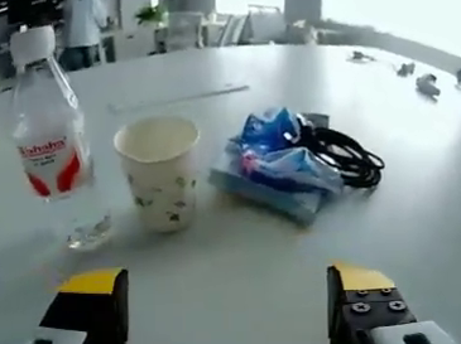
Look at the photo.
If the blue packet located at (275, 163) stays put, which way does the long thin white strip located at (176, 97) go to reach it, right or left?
right
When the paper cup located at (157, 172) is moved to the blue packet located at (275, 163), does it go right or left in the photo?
right
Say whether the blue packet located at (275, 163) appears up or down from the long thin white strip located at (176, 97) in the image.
down
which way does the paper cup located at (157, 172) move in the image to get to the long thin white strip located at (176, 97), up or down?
up
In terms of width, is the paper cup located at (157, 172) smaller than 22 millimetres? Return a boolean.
False
